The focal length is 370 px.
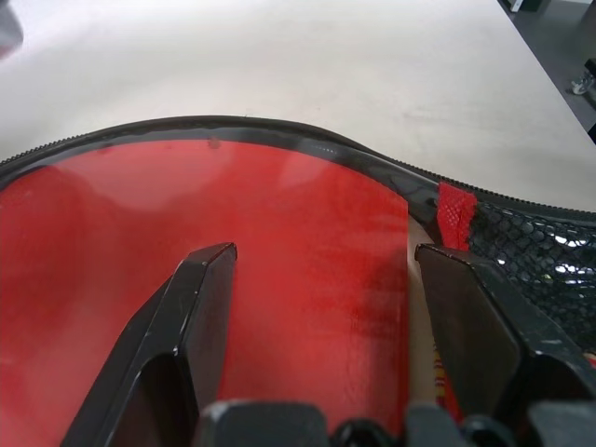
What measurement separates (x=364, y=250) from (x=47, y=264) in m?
0.100

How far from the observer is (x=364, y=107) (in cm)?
19.9

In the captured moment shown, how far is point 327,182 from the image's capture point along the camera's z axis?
0.129 m

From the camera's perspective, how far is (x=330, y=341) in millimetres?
95

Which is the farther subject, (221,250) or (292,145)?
(292,145)

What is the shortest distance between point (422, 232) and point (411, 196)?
0.013 metres

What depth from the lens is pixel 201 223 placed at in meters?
0.122

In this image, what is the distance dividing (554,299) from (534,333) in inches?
1.78

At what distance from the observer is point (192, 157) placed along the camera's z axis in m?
0.143

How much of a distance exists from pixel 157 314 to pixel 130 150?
0.104 metres

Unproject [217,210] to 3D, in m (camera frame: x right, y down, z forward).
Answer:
(-0.026, -0.006, 0.125)

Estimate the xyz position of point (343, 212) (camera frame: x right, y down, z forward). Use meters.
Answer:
(0.016, -0.005, 0.121)

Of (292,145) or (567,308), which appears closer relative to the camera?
(567,308)

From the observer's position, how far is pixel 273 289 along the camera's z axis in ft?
0.345

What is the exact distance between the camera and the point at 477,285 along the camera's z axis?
0.229ft

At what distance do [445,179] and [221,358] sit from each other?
9.1cm

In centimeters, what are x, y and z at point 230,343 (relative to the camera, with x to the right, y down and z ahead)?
(-1.7, 3.0, 9.5)

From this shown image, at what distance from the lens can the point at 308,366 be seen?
91 mm

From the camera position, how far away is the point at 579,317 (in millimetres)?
92
